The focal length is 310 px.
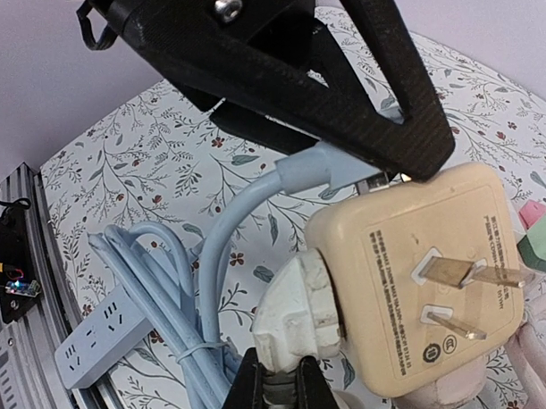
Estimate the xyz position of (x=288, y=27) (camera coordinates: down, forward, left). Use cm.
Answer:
(-6.9, 10.4, -0.6)

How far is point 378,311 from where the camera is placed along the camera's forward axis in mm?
66

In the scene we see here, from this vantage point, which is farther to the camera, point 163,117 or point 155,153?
point 163,117

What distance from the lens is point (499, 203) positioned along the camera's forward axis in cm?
6.8

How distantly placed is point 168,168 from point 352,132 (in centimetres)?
33.2

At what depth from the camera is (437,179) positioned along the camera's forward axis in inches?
2.78

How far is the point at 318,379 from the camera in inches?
2.81

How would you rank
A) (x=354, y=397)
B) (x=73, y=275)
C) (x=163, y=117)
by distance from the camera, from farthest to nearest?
(x=163, y=117), (x=73, y=275), (x=354, y=397)

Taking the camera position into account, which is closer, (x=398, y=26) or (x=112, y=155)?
(x=398, y=26)

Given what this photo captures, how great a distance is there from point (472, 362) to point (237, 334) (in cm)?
20.1

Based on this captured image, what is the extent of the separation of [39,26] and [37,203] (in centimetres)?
28.9

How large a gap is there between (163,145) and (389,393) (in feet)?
1.293

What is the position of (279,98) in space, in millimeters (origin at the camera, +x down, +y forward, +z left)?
(-23, 63, -1)

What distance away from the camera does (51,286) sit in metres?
0.290

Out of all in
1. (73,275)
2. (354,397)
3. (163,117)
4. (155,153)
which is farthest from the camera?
(163,117)

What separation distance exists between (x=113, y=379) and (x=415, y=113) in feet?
0.988

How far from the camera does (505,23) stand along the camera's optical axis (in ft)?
1.120

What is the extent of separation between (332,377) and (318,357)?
0.548 ft

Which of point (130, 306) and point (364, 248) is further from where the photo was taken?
point (130, 306)

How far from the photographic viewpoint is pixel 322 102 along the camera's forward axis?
0.065m

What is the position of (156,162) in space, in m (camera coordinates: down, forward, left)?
(-0.053, 0.372, 0.150)

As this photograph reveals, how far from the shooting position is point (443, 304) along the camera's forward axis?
0.065m

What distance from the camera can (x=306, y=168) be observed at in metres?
0.086
